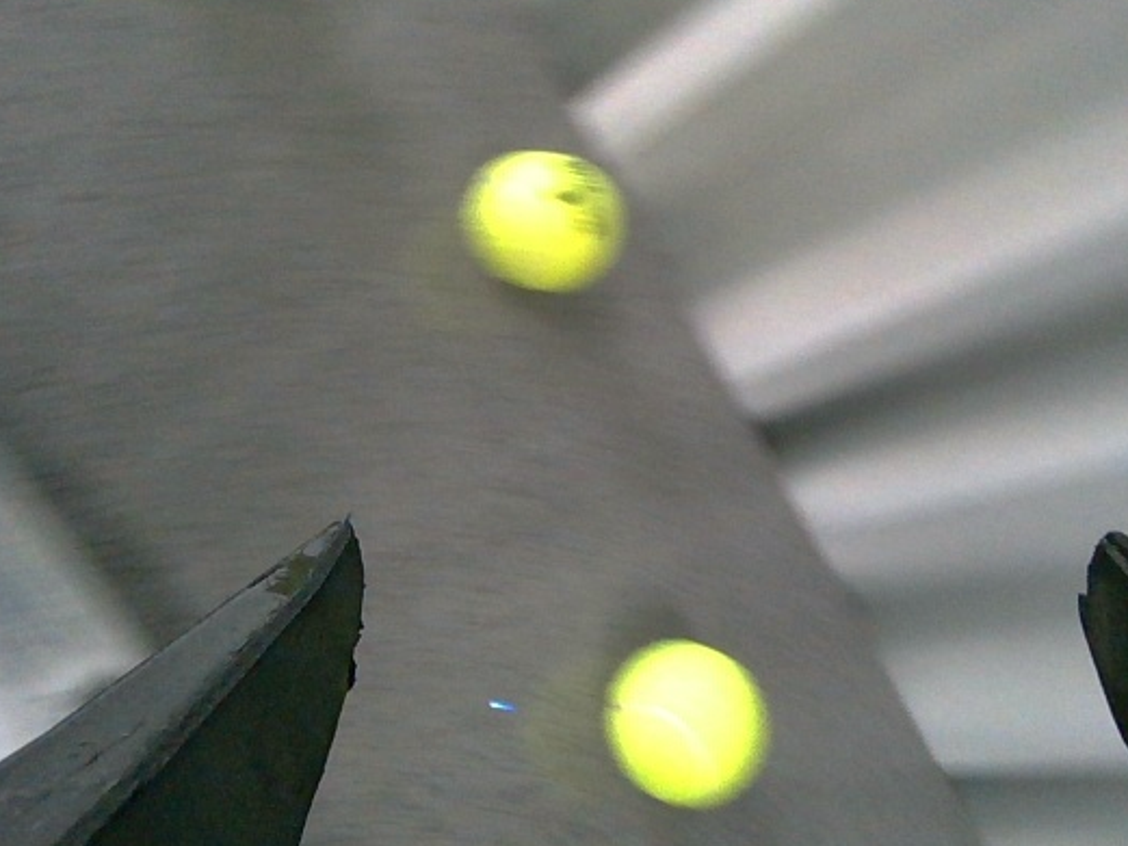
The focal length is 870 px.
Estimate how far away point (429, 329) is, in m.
0.397
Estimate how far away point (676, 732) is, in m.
0.357
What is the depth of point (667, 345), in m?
0.522
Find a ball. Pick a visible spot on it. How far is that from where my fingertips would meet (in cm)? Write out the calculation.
Where the fingertips would meet: pixel (707, 552), depth ≈ 10.0 cm
Ball: pixel (685, 706), depth ≈ 35.9 cm
Forward = object depth - fingertip depth = 35.9 - 10.0 = 25.9 cm
Right of the fingertips ≈ 1.1 cm
Down from the fingertips ≈ 12.3 cm
Straight-line distance = sqrt(forward^2 + right^2 + down^2) = sqrt(25.9^2 + 1.1^2 + 12.3^2) = 28.7 cm
